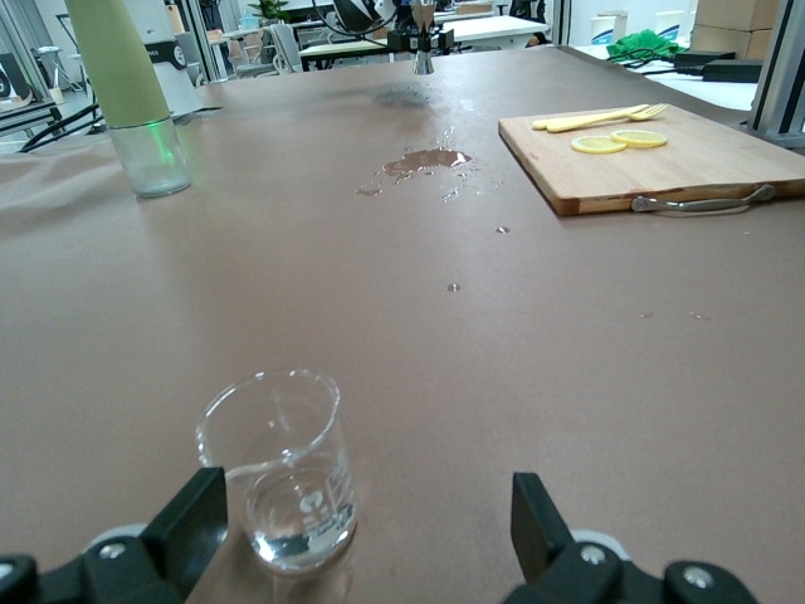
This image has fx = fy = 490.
In this image, the cup near column 269, row 428 sits on the gripper's left.
Ignoring sideways offset, the cup near column 269, row 428 is ahead of the fingertips along the gripper's axis by 4 cm.
